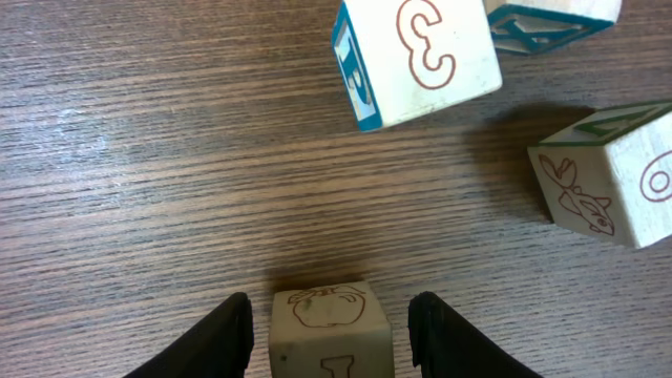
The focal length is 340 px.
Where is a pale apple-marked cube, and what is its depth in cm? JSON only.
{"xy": [330, 342], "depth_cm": 8.1}
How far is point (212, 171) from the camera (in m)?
0.105
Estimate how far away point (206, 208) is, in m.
0.106
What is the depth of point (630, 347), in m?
0.127
